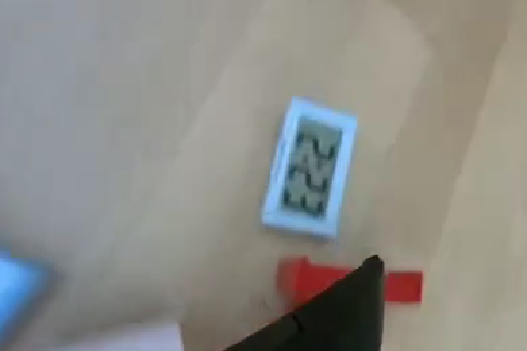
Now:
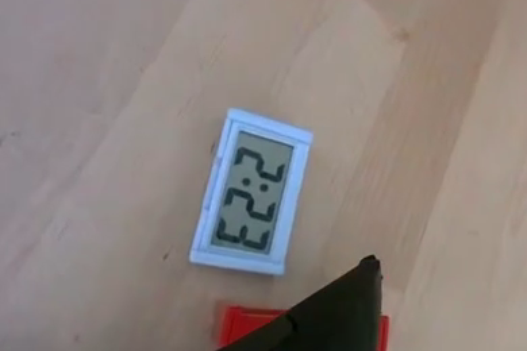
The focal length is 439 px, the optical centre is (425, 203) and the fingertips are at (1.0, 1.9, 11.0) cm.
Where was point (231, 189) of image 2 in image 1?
[294, 165]
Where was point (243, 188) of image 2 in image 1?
[303, 164]
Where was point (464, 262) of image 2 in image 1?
[481, 236]
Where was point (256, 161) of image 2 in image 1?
[313, 142]
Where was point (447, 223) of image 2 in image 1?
[467, 201]
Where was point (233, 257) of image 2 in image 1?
[295, 221]
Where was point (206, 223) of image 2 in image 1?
[274, 192]
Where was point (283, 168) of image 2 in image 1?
[334, 148]
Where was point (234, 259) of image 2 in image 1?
[296, 223]
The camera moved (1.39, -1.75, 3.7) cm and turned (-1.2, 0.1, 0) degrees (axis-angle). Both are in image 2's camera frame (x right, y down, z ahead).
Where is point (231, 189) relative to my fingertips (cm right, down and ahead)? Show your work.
In image 1: (294, 165)
Lens distortion: small
With the camera's turn undone = (294, 165) rotated by (1.2, -0.1, 0) degrees = (293, 156)
Parallax in x = 293 - 231 = 62 px
Pixels from centre = 293 - 425 = -132 px
Depth = (focal length × move right - pixels from centre × move ahead) / parallax = (439 × 1.39 - (-132) × 3.7) / 62 = (610.21 - (-488.4)) / 62 = 1098.61 / 62 = 17.7 cm
Right of the camera = (x - centre x) × depth / focal length = (231 - 425) × 17.7 / 439 = -7.8 cm
Down from the camera = (y - centre y) × depth / focal length = (189 - 203) × 17.7 / 439 = -0.6 cm
Offset = (right, down, depth) - fingertips = (-7.8, -0.6, 17.7) - (1.0, 1.9, 11.0) = (-8.8, -2.5, 6.7) cm
If I closed now, would that point be between the fingertips? no
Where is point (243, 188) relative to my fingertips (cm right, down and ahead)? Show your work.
In image 1: (303, 164)
Lens distortion: small
With the camera's turn undone = (303, 164) rotated by (1.2, -0.1, 0) degrees = (302, 155)
Parallax in x = 302 - 243 = 59 px
Pixels from centre = 302 - 425 = -123 px
Depth = (focal length × move right - pixels from centre × move ahead) / parallax = (439 × 1.39 - (-123) × 3.7) / 59 = (610.21 - (-455.1)) / 59 = 1065.31 / 59 = 18.1 cm
Right of the camera = (x - centre x) × depth / focal length = (243 - 425) × 18.1 / 439 = -7.5 cm
Down from the camera = (y - centre y) × depth / focal length = (188 - 203) × 18.1 / 439 = -0.6 cm
Offset = (right, down, depth) - fingertips = (-7.5, -0.6, 18.1) - (1.0, 1.9, 11.0) = (-8.5, -2.5, 7.1) cm
If I closed now, would that point be between the fingertips? no
